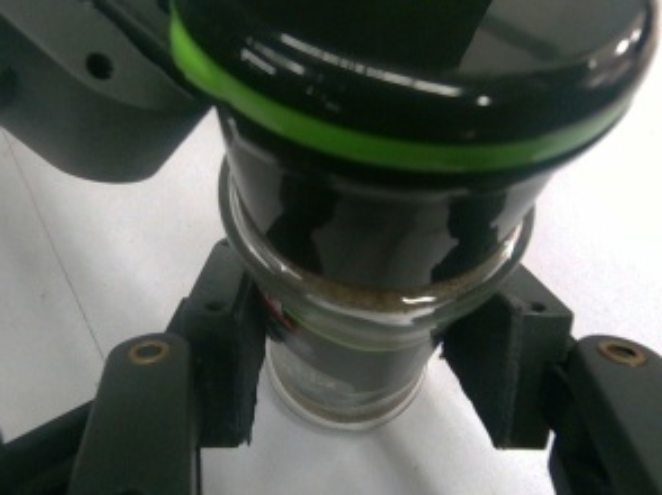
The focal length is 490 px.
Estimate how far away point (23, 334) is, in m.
0.136
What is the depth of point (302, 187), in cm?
3.8
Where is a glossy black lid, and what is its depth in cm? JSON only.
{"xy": [437, 57], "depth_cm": 3.1}
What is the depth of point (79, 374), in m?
0.130
